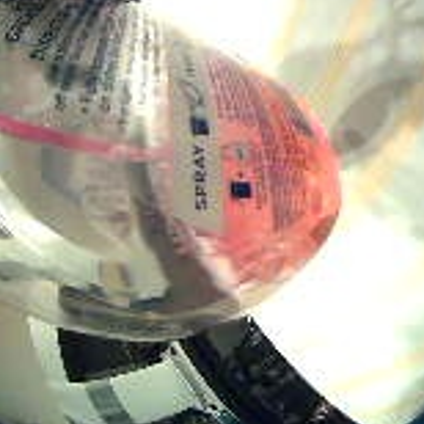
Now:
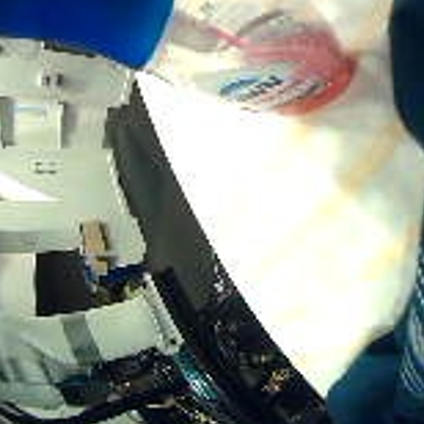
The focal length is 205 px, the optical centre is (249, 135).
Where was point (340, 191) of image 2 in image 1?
[416, 257]
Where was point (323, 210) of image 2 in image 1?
[394, 280]
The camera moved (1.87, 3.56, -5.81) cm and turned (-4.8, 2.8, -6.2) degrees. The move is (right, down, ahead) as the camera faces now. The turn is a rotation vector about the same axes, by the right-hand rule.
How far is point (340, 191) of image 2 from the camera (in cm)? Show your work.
In image 1: (416, 257)
Lens distortion: too large to triangulate
Depth ≈ 17.1 cm
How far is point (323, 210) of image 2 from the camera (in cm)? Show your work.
In image 1: (394, 280)
Lens distortion: too large to triangulate
Depth ≈ 18.0 cm
